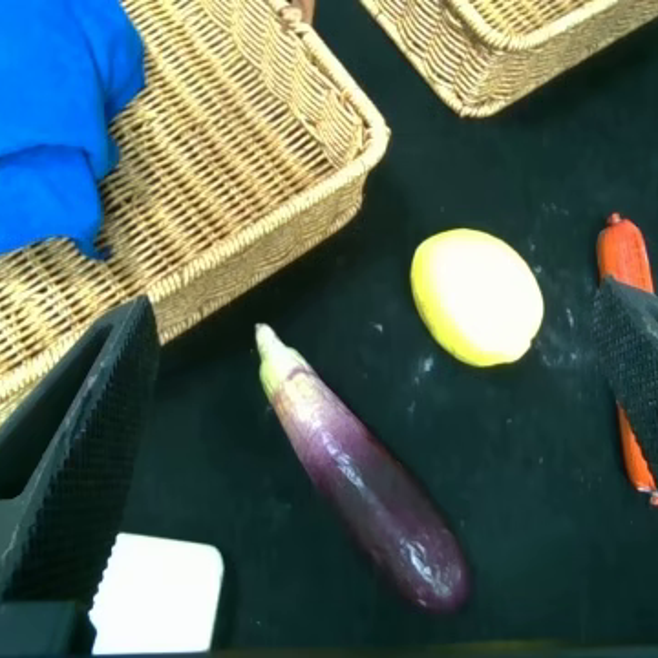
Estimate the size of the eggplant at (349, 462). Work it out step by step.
Physical size: about 16.7 cm
Edge pixels: (256, 341), (458, 605)
Size in the image = sqrt((458 - 256)^2 + (605 - 341)^2) = 332 px
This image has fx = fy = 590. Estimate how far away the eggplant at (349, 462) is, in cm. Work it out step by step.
Depth = focal length * physical size / size in the image = 590 * 16.7 / 332 = 29.7 cm
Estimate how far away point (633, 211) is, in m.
0.41
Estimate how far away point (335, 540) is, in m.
0.31
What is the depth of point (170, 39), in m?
0.38
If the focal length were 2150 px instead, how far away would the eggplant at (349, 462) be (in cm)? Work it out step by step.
Depth = focal length * physical size / size in the image = 2150 * 16.7 / 332 = 108.1 cm
